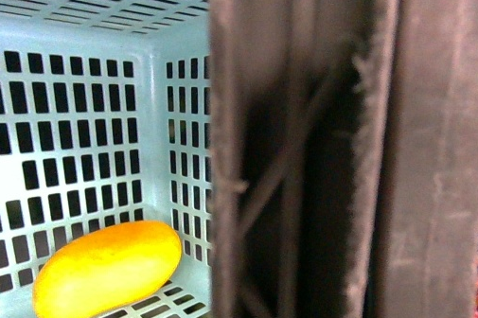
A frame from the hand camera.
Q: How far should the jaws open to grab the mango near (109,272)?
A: 6.3 cm
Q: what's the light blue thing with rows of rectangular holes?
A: a plastic basket
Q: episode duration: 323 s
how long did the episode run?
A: The episode ran for 323 s.
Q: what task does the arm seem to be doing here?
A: picking or placing a mango
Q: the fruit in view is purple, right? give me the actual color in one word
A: Yellow
